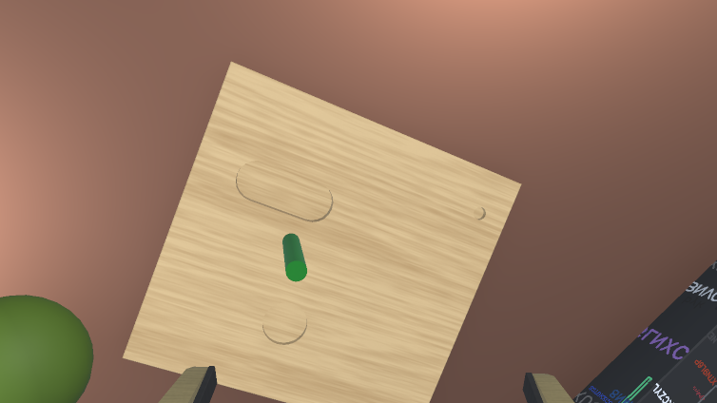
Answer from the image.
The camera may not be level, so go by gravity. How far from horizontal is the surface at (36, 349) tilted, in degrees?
50
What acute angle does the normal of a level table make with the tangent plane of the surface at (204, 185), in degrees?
90
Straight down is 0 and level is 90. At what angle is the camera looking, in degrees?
12
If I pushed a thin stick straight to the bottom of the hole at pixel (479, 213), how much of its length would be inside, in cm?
0.3
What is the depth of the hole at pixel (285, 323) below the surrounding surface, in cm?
0.3
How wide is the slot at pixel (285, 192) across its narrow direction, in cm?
2.2
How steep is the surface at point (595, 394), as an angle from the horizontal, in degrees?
90
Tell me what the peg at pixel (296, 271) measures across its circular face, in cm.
0.9
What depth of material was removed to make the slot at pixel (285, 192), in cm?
0.7
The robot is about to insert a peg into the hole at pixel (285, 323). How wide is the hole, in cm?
2.5
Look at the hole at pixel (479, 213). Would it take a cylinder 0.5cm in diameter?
Yep
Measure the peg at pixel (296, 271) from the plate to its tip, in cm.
6.1
